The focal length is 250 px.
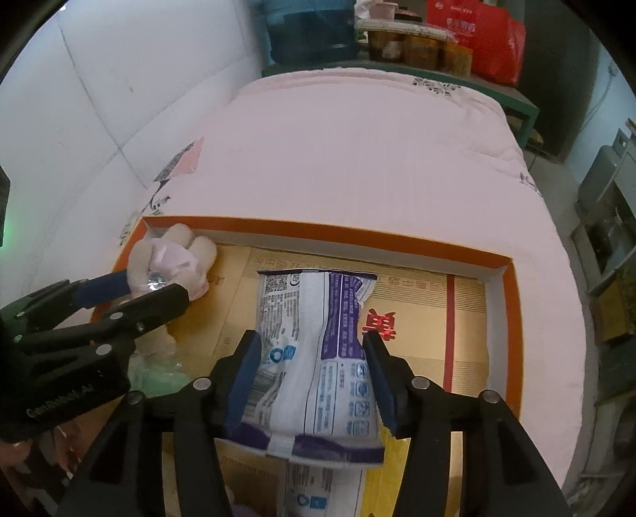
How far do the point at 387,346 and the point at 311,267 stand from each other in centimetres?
7.3

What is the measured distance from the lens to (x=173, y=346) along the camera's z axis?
137mm

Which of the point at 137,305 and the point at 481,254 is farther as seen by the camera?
the point at 481,254

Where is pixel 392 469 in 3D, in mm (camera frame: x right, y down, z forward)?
(40, 101, 90)

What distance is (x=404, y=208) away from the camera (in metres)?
0.192

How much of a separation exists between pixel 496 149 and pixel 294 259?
306mm

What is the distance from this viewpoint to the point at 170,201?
0.238 m

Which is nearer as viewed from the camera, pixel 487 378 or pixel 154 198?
pixel 487 378

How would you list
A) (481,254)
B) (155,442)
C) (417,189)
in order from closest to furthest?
(155,442)
(481,254)
(417,189)

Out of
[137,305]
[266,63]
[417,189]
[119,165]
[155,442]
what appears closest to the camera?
[155,442]

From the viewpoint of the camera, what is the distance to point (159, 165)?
30.2 centimetres

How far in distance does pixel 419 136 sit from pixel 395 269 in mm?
196

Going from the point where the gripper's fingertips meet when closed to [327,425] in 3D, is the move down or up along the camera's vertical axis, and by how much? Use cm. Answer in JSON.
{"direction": "down", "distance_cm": 2.5}

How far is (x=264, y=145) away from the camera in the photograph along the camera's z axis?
0.265 m

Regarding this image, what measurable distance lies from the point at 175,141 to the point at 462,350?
462 millimetres

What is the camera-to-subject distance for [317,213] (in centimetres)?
19.8

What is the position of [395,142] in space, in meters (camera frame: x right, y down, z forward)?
(0.092, -0.147, 0.240)

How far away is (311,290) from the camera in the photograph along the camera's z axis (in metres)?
0.135

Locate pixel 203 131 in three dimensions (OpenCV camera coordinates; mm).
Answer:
(-184, -234, 331)

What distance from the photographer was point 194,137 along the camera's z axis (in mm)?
327

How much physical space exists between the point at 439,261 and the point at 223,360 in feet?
0.449

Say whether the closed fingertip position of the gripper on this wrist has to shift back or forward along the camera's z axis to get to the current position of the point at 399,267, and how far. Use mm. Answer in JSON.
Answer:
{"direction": "forward", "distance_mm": 31}

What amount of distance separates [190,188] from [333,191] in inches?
6.45

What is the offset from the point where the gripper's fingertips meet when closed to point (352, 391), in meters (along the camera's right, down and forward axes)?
(0.015, 0.012, -0.038)

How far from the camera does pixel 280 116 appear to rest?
302 mm

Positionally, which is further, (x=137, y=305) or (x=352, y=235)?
(x=352, y=235)

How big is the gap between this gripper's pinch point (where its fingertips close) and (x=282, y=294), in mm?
33
